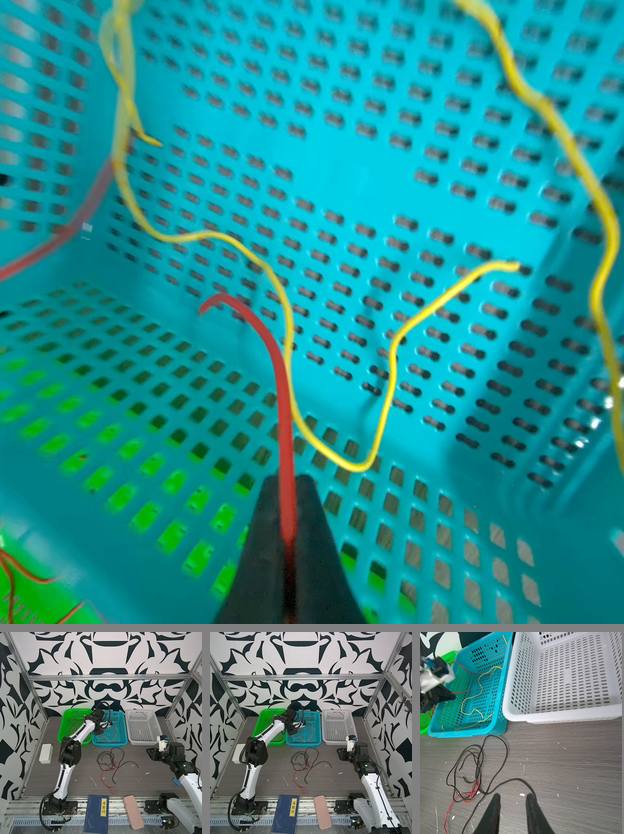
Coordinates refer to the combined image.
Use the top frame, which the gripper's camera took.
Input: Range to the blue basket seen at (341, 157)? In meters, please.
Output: 0.149 meters
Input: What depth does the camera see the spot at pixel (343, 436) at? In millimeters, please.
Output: 159 millimeters
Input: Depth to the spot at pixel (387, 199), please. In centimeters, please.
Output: 14.7 centimeters
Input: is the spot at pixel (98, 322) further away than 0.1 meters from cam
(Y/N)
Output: Y
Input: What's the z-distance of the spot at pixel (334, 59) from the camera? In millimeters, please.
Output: 142 millimeters
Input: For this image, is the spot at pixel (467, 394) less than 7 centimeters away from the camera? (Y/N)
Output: N
